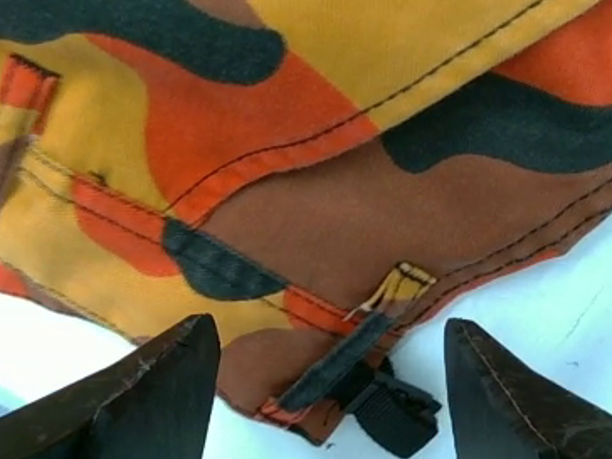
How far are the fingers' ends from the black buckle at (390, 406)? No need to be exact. Close to 2 inches.
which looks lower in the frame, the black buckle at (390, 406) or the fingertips In the frame, the black buckle at (390, 406) appears lower than the fingertips.
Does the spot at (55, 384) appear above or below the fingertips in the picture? In the picture, the spot at (55, 384) is below the fingertips.
